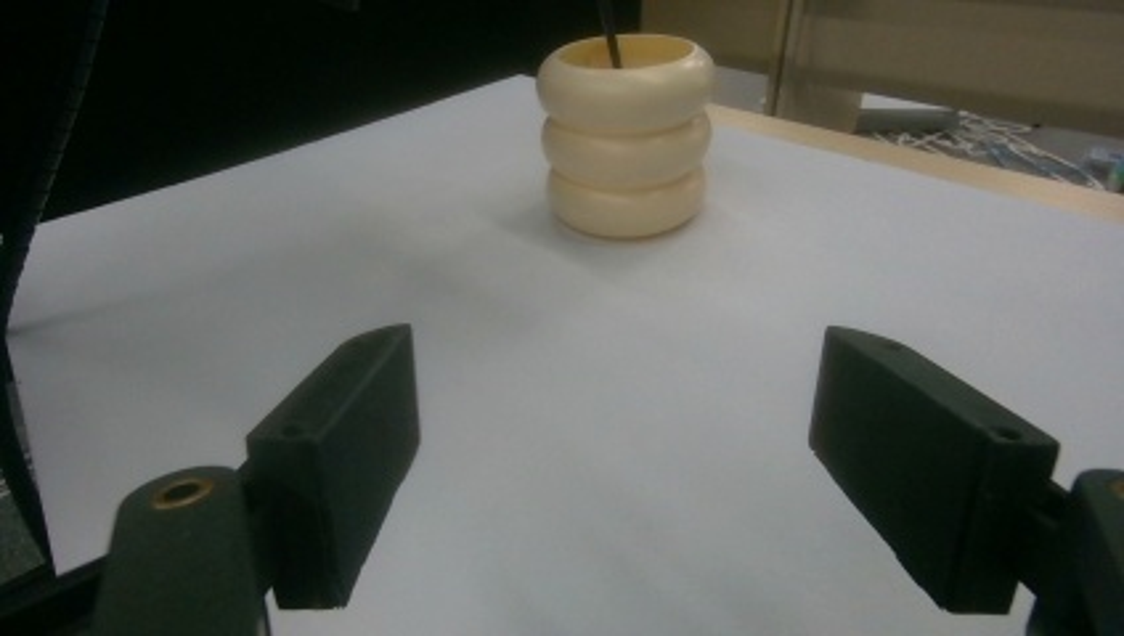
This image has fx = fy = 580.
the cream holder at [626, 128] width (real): 9.4 centimeters
